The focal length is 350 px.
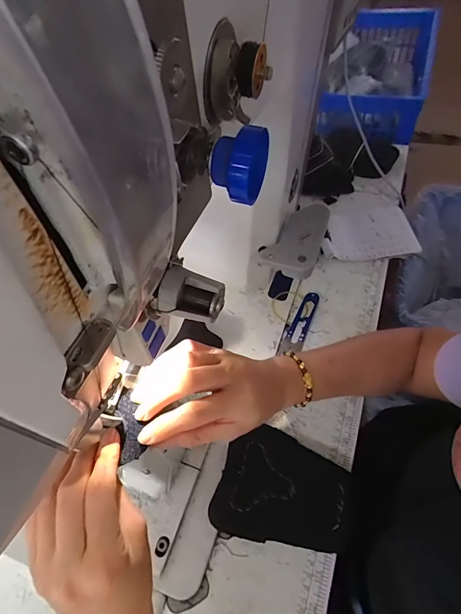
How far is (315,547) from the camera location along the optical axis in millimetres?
335

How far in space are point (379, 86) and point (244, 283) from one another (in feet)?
3.93

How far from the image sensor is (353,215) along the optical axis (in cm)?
56.8

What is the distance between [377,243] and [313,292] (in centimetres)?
12.8

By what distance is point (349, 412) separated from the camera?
415 mm

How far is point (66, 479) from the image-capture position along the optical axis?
207mm

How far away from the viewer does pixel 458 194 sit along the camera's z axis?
772 mm

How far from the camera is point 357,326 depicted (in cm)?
47.3

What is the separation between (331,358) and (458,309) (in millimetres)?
631

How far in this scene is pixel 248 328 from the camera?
484 mm

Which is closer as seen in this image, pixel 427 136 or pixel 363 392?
pixel 363 392

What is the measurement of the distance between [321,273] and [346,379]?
20.9 cm

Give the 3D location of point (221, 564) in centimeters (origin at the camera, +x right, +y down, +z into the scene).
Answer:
(-0.9, 25.5, 35.1)

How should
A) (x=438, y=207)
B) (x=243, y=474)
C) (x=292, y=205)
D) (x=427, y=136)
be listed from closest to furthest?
1. (x=243, y=474)
2. (x=292, y=205)
3. (x=438, y=207)
4. (x=427, y=136)

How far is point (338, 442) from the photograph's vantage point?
1.304ft

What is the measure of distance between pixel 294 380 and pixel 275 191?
0.21 m

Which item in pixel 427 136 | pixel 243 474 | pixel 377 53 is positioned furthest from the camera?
pixel 427 136

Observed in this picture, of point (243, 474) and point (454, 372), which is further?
point (243, 474)

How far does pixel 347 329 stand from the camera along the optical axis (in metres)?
0.47

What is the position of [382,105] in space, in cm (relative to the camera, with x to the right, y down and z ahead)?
(50.9, -67.3, 118.5)

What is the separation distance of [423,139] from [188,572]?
1780 mm

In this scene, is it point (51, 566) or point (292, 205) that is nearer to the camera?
point (51, 566)

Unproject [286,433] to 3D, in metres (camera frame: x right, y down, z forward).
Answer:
(0.065, 0.147, 0.410)
